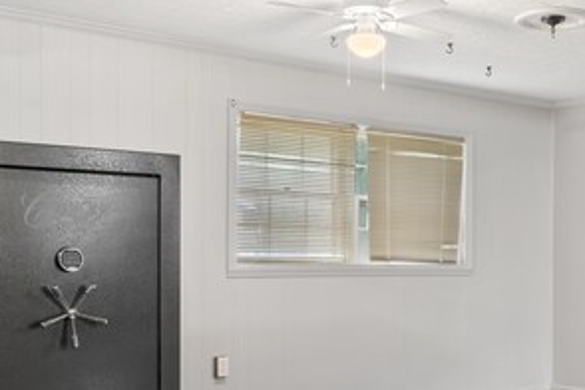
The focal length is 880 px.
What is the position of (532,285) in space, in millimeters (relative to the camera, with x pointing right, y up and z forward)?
(1990, -750, 7082)

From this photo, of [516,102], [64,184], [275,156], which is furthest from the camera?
[516,102]

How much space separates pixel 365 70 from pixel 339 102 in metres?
0.28

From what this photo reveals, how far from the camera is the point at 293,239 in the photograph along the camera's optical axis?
232 inches

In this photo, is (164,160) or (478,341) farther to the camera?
(478,341)

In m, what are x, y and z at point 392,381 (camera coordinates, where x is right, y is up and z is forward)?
(0.73, -1.35, 6.26)

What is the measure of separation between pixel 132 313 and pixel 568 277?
434 centimetres

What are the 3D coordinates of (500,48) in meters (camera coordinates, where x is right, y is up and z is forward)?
(1.27, 0.90, 5.31)

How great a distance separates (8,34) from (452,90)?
3.19 meters

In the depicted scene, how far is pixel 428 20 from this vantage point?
15.6 ft

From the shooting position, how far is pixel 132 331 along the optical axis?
3893 mm

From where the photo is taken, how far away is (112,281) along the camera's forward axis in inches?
152

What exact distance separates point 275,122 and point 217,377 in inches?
67.0

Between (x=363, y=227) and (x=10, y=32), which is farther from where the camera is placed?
(x=363, y=227)

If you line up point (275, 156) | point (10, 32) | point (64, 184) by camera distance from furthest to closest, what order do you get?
point (275, 156) > point (10, 32) > point (64, 184)

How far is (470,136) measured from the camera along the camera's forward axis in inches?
267

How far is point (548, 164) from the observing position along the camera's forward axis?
7242mm

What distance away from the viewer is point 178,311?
4004mm

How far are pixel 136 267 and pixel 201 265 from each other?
1.55 meters

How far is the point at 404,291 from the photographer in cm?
636

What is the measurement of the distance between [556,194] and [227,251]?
3.13 metres

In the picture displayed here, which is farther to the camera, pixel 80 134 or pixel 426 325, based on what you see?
pixel 426 325

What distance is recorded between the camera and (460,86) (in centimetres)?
661
